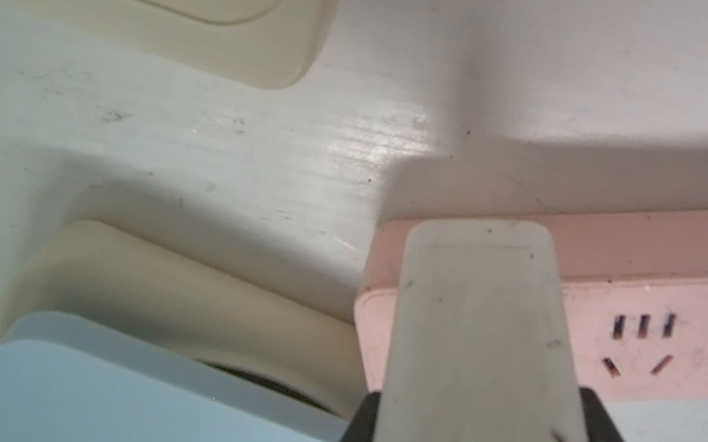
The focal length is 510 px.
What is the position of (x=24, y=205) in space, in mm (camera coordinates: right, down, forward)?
(-84, -6, 163)

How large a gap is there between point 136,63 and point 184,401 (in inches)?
3.06

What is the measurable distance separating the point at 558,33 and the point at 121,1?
0.287ft

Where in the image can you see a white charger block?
[473,389]

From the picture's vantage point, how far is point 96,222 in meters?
0.16

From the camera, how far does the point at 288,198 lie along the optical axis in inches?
5.84

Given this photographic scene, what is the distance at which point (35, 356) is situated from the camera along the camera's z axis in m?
0.14

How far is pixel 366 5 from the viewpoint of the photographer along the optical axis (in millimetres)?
111

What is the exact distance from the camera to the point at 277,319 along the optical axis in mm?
164

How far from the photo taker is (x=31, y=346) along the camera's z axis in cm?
14.0

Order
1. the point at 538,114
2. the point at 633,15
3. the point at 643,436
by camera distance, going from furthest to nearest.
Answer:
the point at 643,436 → the point at 538,114 → the point at 633,15

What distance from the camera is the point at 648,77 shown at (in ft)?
0.35

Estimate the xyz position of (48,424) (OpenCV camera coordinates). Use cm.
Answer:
(-7.2, 4.5, 16.0)

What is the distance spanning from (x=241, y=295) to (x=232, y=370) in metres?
0.02

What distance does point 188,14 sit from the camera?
0.10 metres

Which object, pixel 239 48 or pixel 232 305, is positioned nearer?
pixel 239 48

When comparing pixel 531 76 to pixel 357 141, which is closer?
pixel 531 76

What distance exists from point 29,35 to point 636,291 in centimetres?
15.2
